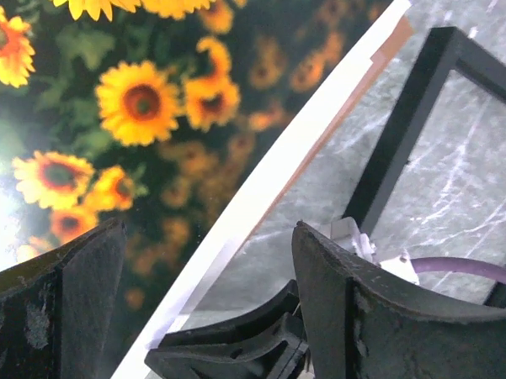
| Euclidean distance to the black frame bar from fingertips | 29.2 centimetres |
